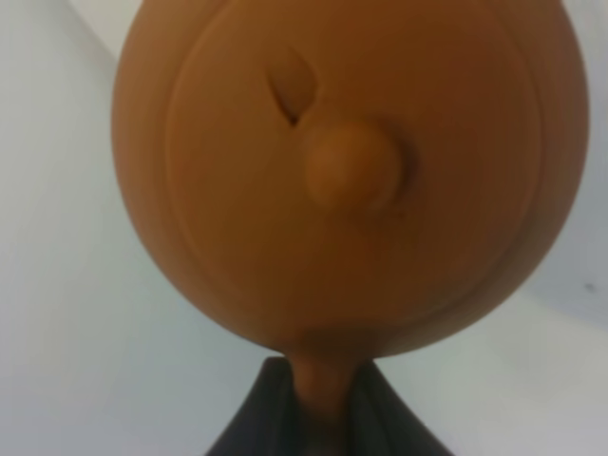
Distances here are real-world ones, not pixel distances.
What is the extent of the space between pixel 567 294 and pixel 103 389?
0.292 metres

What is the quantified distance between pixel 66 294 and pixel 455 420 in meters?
0.248

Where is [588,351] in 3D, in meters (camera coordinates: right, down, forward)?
(0.110, 0.048, 0.225)

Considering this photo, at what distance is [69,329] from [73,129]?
0.126m

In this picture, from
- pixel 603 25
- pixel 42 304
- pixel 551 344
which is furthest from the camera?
pixel 42 304

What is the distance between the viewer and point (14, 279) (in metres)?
0.363

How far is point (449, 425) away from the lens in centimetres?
34.4

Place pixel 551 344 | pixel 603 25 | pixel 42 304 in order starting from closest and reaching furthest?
pixel 603 25, pixel 551 344, pixel 42 304

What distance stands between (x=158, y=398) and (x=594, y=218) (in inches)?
11.51

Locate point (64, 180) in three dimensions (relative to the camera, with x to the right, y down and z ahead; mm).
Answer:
(-141, -27, 345)

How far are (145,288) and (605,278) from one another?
261 millimetres

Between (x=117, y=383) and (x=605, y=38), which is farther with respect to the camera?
(x=117, y=383)

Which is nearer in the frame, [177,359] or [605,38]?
[605,38]

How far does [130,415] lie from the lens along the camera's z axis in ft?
1.260

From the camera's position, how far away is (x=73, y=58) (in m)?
0.321

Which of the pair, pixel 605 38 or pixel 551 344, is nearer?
pixel 605 38

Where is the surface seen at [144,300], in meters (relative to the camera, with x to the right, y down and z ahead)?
(-0.099, 0.047, 0.366)

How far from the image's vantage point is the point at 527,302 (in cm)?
23.4

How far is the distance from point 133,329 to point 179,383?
1.82 inches

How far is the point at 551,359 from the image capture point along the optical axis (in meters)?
0.243

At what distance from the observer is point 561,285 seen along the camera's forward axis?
0.216 meters

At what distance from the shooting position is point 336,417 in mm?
96

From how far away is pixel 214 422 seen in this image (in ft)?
1.241
